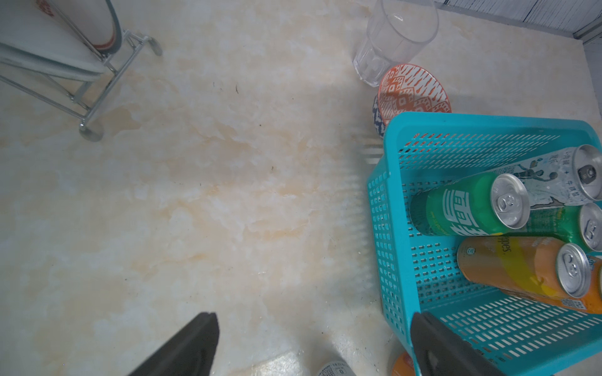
To land the fingertips on the patterned bowl seen at (410, 90), translate the gripper 14.9cm right, 7.9cm up and 27.2cm forward.
For the arm to point straight at the teal basket seen at (531, 337), its up/down shift in the gripper's own frame is 16.5cm down.
The side-to-side move that centers the gripper on the orange can seen at (540, 265) is 25.0cm right.
